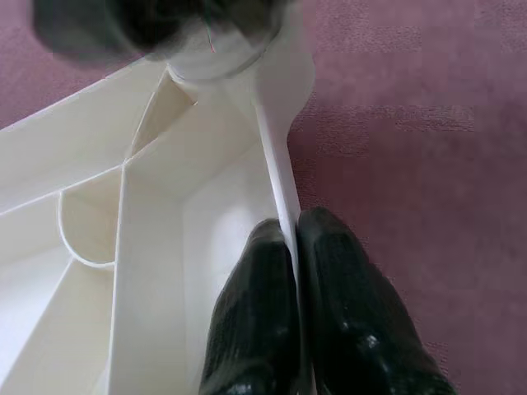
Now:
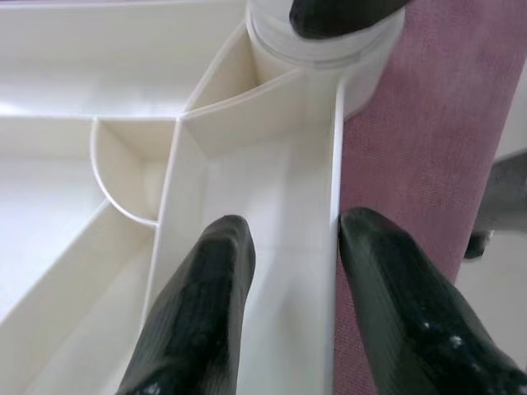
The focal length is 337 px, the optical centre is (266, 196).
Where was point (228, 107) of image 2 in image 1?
moved
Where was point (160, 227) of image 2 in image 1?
moved
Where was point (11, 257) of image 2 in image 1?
out of view
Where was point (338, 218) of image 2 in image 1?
on the gripper
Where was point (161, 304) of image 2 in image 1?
on the gripper
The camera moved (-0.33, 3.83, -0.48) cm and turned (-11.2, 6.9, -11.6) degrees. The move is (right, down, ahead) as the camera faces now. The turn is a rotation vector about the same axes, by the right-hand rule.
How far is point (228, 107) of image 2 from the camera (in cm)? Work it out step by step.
In image 1: it moved, so can't triangulate
Estimated depth ≈ 14.9 cm
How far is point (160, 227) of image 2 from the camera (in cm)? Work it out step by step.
In image 1: it moved, so can't triangulate
Estimated depth ≈ 13.7 cm
